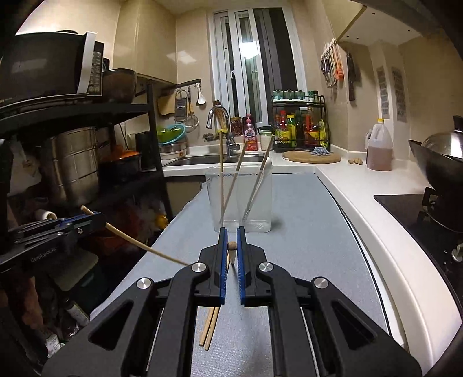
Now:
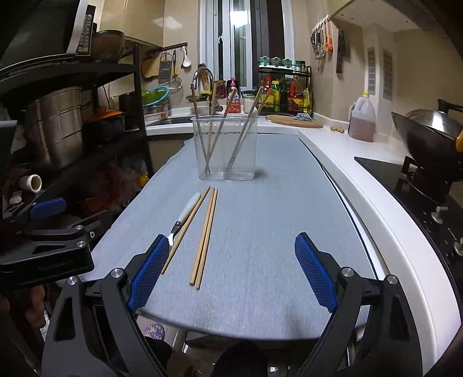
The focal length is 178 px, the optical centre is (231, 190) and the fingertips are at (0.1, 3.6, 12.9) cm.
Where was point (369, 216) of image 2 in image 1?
[388, 269]
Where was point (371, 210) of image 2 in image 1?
[390, 263]
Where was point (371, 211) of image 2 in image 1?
[390, 264]
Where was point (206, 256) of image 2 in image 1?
[217, 318]
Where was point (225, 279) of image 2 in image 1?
[234, 341]
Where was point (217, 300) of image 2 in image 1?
[225, 361]
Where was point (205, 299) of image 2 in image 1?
[212, 359]
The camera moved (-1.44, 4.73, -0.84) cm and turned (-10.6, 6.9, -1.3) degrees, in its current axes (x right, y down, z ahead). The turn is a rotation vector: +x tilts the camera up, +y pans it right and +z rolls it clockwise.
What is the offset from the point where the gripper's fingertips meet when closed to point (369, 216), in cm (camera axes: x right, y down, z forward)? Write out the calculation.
In image 1: (388, 269)
Lens distortion: too large to triangulate
Depth ≈ 24.0 cm
Right of the camera ≈ 24.2 cm
Down from the camera ≈ 4.6 cm
From the fingertips = (right, down, depth) - fingertips = (24.2, 4.6, 24.0) - (0.1, 3.6, 12.9) = (24.1, 1.0, 11.1) cm
Between the fingers? no
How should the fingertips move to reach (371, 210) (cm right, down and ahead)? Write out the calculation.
In image 1: (390, 263)
Lens distortion: too large to triangulate
Depth ≈ 23.6 cm
Right of the camera ≈ 24.4 cm
Down from the camera ≈ 3.6 cm
From the fingertips = (right, down, depth) - fingertips = (24.4, 3.6, 23.6) - (0.1, 3.6, 12.9) = (24.3, 0.0, 10.7) cm
Between the fingers? no
